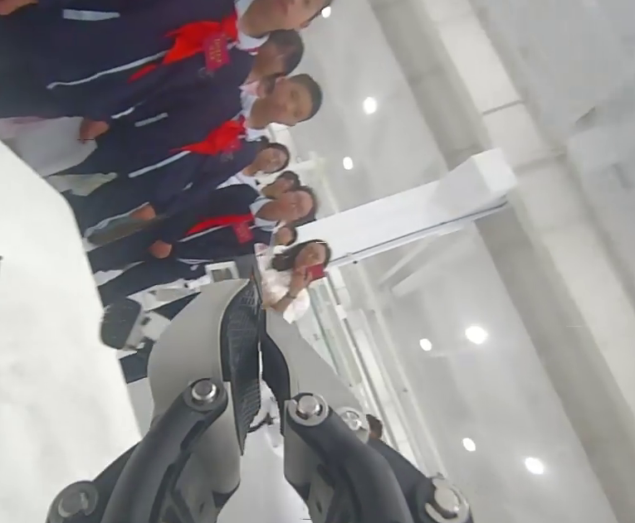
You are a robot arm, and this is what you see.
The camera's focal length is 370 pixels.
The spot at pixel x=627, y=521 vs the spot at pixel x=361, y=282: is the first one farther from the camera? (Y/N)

N

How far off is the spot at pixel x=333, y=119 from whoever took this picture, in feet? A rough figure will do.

13 feet or so.

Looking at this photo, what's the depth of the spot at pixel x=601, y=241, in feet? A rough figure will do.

I'd estimate 9 feet.

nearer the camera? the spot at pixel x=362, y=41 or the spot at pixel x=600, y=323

The nearer one is the spot at pixel x=600, y=323.

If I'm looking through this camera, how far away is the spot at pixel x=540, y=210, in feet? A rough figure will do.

Around 9 feet.

